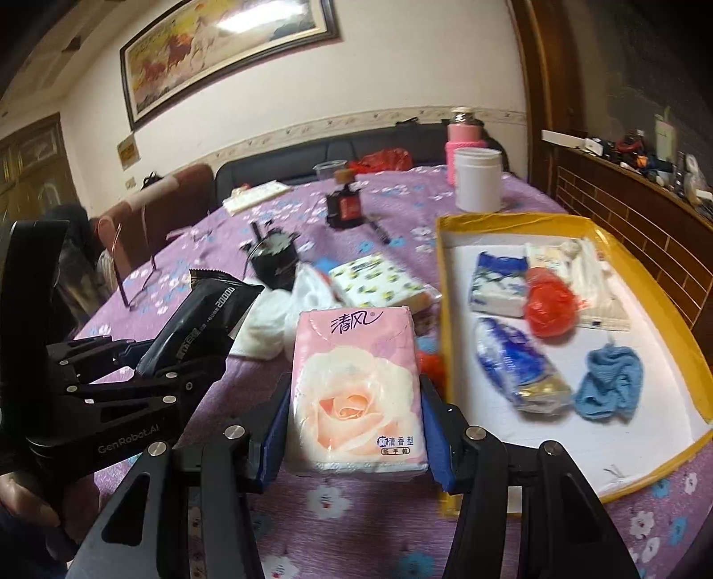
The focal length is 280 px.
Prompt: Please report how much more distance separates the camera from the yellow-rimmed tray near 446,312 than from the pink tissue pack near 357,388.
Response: Just about 81 mm.

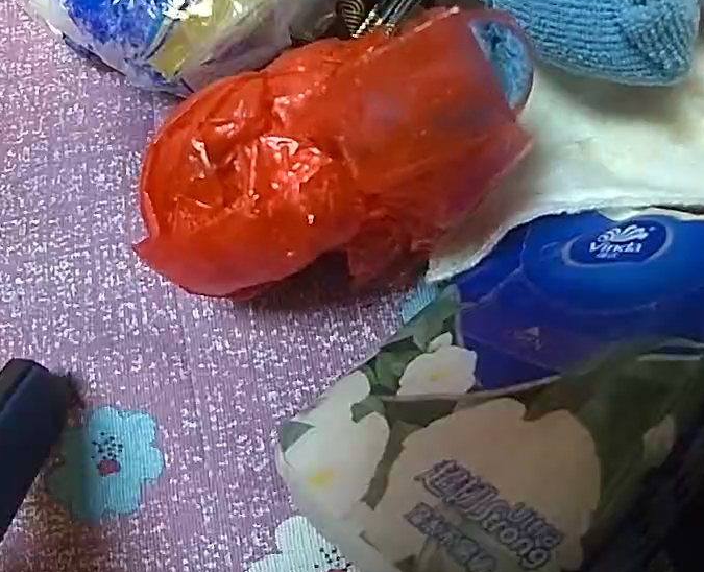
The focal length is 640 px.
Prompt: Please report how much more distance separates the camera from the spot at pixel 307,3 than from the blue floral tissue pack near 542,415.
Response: Just about 46 mm.

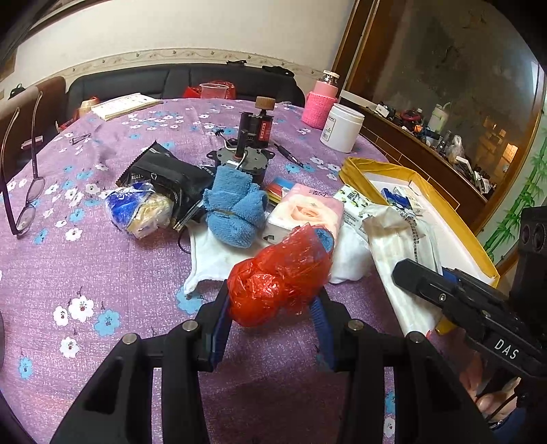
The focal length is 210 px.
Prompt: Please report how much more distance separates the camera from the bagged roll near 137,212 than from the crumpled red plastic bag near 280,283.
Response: Just about 54 mm.

